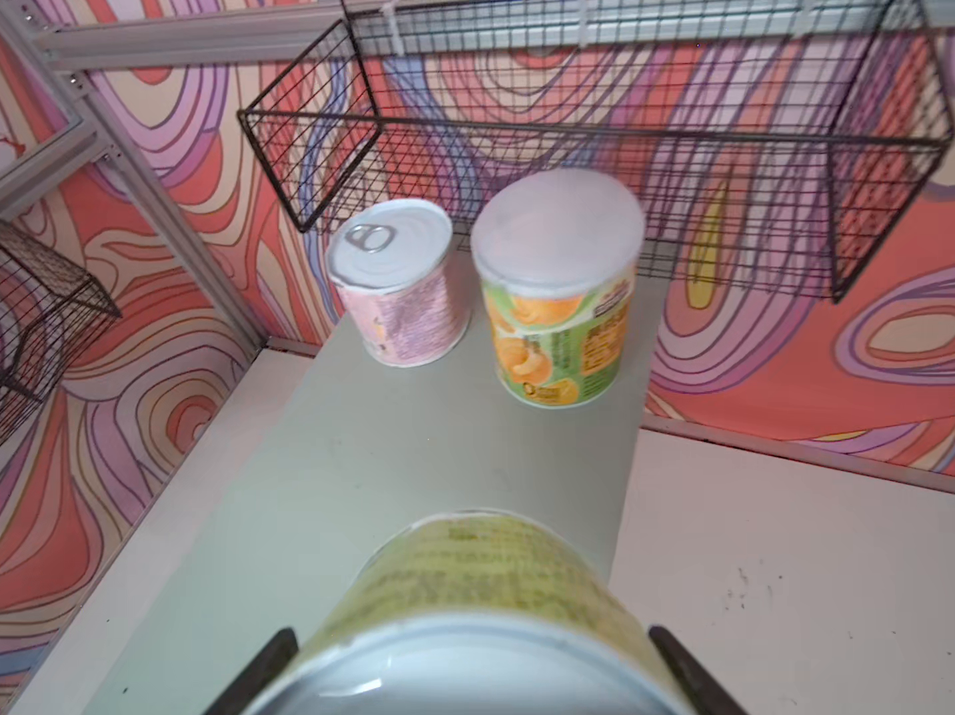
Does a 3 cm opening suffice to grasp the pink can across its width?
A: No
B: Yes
A
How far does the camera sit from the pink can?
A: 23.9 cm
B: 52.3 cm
A
